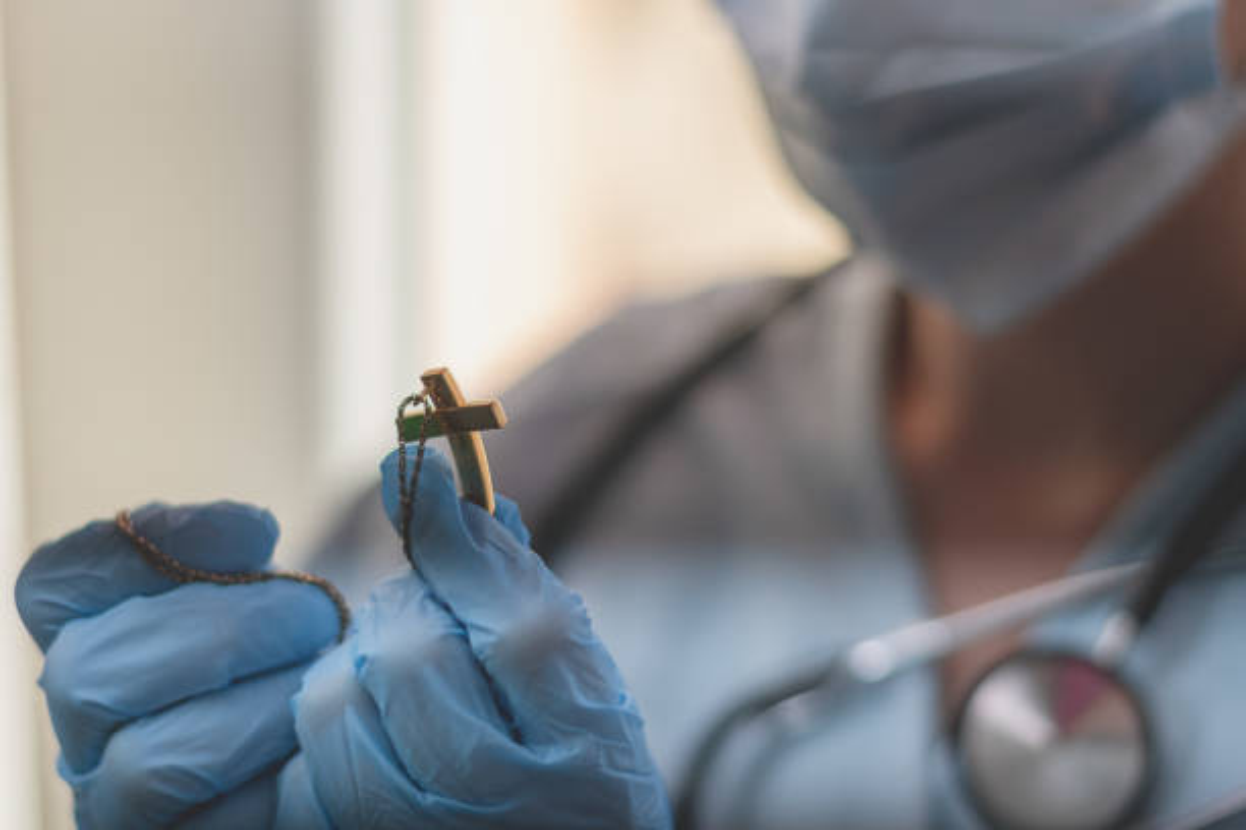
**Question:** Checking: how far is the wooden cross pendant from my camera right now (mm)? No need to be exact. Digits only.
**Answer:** 435

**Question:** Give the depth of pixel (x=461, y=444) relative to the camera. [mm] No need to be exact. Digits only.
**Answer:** 437

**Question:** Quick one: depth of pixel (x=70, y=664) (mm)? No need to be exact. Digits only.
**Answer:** 453

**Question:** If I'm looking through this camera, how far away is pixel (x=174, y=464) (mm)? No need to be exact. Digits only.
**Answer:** 500

